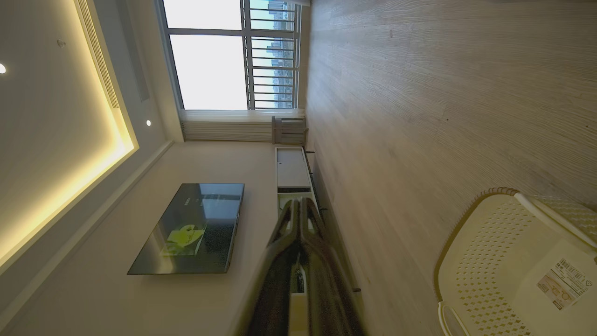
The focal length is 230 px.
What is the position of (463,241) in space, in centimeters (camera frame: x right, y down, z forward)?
(31.2, 13.8, 43.2)

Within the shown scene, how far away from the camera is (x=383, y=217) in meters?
1.117

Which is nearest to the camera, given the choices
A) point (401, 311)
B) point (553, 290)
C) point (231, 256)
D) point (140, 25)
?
point (553, 290)

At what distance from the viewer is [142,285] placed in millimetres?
1746

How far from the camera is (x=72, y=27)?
2596mm

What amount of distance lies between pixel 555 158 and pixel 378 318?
3.798 ft

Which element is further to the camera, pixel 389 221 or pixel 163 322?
pixel 163 322

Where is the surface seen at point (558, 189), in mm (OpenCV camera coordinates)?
(461, 36, 391)

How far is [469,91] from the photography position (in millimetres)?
586

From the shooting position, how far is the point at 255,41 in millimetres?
3858

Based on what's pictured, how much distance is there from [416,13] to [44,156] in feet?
10.720

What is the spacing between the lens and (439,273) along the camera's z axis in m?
0.468

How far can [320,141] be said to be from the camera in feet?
8.909

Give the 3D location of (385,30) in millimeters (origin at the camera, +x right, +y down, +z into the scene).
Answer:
(396, -621, 1029)

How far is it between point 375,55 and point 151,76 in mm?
4004

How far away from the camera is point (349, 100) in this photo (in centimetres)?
158.8

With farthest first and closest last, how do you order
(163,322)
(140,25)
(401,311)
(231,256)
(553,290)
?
(140,25)
(231,256)
(163,322)
(401,311)
(553,290)

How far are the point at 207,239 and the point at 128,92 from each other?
279.3cm

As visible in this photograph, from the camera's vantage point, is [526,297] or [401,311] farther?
[401,311]

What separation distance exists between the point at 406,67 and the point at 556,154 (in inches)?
23.90

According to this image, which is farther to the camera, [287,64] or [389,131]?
[287,64]

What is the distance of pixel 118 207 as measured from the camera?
2562 millimetres

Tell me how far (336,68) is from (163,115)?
3.459m
